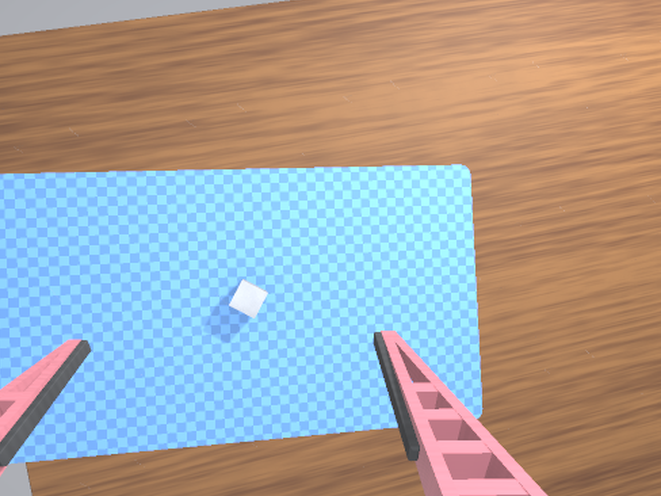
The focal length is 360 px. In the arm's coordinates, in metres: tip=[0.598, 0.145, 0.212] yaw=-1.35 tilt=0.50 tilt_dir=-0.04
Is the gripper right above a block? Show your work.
Block: at (248, 298)
Where the gripper would land: (243, 287)
Offset right in the image ≈ 0.005 m
Offset up in the image ≈ -0.011 m
Image right, in the arm's axes = (cos(yaw), sin(yaw)) = (cos(-1.35), sin(-1.35)) = (0.219, -0.976)
Image up, in the arm's axes = (-sin(yaw), cos(yaw)) = (0.976, 0.219)
Move = offset right * image right + offset up * image up = 0.005 * (0.219, -0.976) + (-0.011) * (0.976, 0.219) = (-0.010, -0.007) m
New position = tip + move = (0.598, 0.145) + (-0.010, -0.007) = (0.588, 0.138) m
Length of the move = sqrt((-0.010)^2 + (-0.007)^2) = 0.012 m
Lined up (within 0.02 m)? 0.012 < 0.02, so yes
